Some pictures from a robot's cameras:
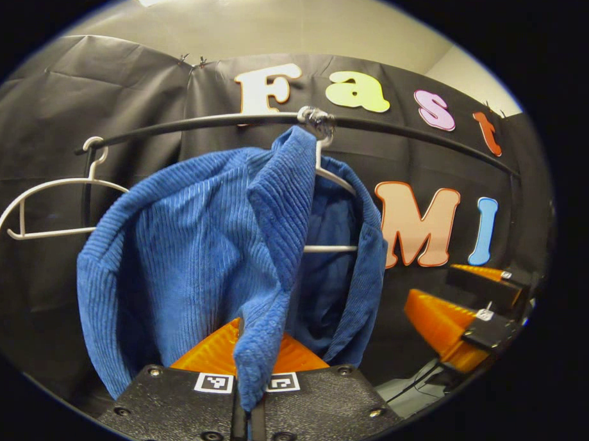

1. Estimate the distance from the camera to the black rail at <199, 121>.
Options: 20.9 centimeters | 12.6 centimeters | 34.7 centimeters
20.9 centimeters
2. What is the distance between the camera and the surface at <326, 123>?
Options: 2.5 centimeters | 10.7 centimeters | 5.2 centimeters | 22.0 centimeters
22.0 centimeters
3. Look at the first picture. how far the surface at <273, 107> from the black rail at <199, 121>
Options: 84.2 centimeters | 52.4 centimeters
52.4 centimeters
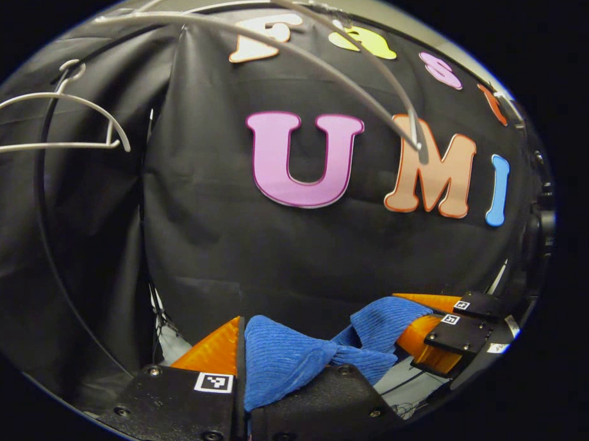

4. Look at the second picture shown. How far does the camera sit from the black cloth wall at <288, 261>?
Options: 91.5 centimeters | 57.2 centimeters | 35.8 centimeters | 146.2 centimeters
57.2 centimeters
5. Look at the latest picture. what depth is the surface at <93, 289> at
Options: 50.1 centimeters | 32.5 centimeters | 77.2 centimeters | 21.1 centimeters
32.5 centimeters
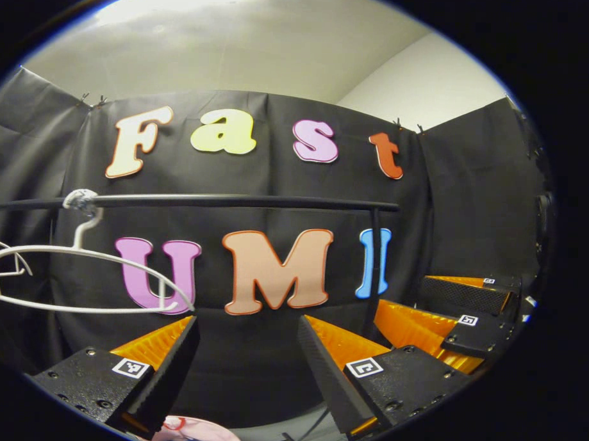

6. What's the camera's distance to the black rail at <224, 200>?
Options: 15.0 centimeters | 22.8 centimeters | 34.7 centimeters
22.8 centimeters
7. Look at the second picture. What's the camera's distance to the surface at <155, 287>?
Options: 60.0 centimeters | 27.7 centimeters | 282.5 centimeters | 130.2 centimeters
60.0 centimeters
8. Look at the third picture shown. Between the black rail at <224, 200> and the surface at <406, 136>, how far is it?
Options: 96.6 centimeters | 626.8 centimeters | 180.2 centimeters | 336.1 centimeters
96.6 centimeters
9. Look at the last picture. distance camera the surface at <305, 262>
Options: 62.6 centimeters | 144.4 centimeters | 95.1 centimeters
62.6 centimeters
